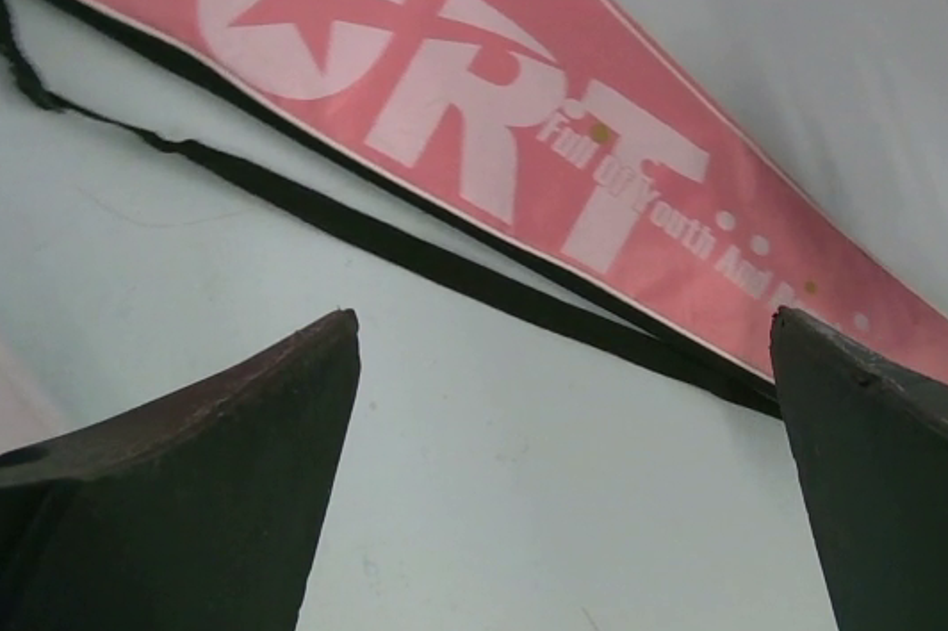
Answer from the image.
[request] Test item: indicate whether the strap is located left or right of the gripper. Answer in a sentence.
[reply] Relative to the end effector, the strap falls on the left.
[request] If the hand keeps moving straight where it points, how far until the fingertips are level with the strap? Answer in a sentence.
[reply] Only counting the approach direction, the strap is forward of the fingertip plane by 14.7 cm.
